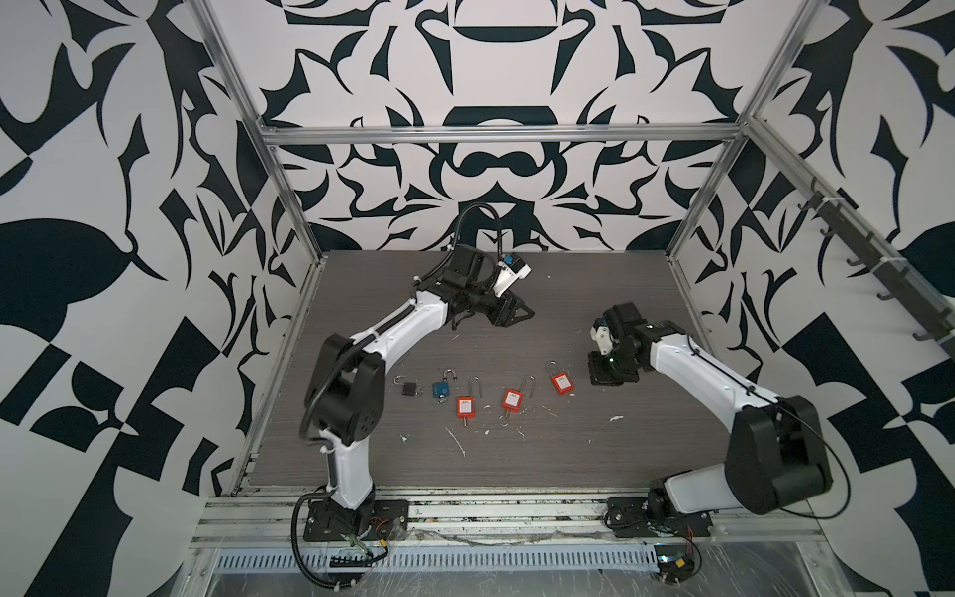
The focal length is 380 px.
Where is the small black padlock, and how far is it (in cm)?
(407, 388), 94.0 cm
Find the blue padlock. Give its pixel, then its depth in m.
(442, 388), 0.927 m
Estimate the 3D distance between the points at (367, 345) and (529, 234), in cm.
83.2
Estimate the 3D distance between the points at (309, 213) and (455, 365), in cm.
65.8
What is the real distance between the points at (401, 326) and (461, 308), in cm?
16.3
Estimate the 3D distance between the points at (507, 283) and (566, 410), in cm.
36.3
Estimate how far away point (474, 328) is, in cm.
80.6
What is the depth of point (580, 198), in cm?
115.3
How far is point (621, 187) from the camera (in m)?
1.116
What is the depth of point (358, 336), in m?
0.531
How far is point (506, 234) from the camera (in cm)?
123.5
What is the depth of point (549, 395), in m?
0.933
